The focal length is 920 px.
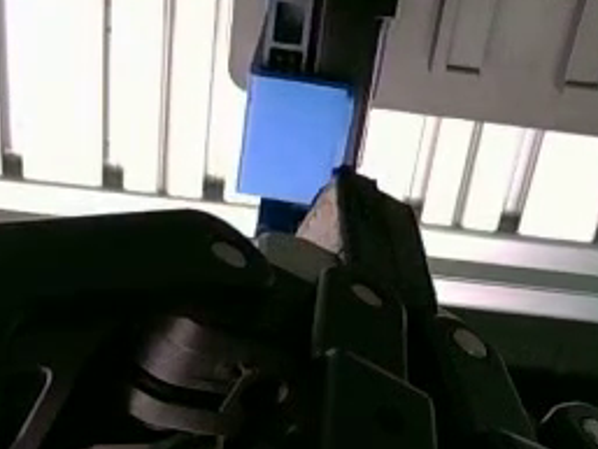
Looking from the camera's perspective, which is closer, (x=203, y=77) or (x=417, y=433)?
(x=417, y=433)

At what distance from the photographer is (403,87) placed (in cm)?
33.8

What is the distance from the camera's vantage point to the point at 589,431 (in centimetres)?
11.3

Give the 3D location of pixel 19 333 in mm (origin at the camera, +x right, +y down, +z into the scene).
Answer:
(-27, 11, 89)

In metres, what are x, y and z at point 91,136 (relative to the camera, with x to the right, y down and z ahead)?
(-0.080, -0.034, 0.359)

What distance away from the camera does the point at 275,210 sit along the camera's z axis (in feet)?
0.641

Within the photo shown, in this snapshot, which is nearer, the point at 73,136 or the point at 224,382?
the point at 224,382

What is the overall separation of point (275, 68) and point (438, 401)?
92 millimetres

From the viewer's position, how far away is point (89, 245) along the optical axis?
0.102m

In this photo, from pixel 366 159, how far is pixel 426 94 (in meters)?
0.037

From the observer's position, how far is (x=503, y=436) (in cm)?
9.9

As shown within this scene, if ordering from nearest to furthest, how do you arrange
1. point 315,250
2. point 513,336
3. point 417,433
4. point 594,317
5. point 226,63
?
point 417,433 < point 315,250 < point 226,63 < point 594,317 < point 513,336

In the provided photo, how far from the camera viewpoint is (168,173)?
36.6cm

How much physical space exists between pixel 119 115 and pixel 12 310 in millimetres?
275

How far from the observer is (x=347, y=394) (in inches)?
3.67

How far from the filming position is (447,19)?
318 millimetres

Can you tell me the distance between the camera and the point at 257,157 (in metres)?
0.189

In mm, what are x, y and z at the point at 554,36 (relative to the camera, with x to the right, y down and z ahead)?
(89, -65, 327)

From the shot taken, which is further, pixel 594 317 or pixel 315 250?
pixel 594 317

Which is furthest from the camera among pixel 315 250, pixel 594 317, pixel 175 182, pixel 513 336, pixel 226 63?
pixel 513 336

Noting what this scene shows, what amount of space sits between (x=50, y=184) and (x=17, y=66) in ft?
0.161

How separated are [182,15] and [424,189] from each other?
0.114 metres

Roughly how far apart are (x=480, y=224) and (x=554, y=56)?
0.074 meters
